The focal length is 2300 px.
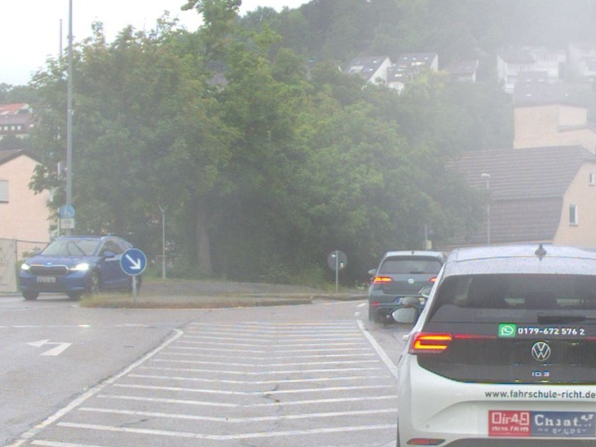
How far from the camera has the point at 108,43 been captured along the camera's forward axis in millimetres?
72074

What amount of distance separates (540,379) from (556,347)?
0.21 m

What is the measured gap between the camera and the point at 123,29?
231 feet

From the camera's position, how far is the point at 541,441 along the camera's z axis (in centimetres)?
1308

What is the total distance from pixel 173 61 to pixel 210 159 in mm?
3241

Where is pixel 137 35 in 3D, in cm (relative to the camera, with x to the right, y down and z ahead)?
(-481, -559, 6938)

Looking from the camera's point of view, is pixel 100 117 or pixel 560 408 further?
pixel 100 117

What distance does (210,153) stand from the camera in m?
69.8

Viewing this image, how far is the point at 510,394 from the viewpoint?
1311 centimetres

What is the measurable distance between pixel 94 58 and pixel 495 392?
58.6 m

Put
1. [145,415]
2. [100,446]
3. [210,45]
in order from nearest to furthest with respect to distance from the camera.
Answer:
[100,446]
[145,415]
[210,45]

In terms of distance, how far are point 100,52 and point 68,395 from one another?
160ft

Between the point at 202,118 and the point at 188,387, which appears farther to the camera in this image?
the point at 202,118

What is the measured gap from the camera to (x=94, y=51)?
70.9m

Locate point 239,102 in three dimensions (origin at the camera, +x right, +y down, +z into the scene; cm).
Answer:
(-203, -416, 8016)

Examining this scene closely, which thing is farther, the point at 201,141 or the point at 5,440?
the point at 201,141

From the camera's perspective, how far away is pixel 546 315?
13.2m

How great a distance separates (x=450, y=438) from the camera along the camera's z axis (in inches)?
520

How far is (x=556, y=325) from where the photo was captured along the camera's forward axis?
13218mm

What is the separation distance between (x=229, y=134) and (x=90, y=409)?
51.0 meters

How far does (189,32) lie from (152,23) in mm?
3346

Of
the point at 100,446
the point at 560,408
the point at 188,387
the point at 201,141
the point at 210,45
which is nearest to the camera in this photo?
the point at 560,408

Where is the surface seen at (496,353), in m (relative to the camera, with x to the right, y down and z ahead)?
(1.15, 0.75, 13.33)
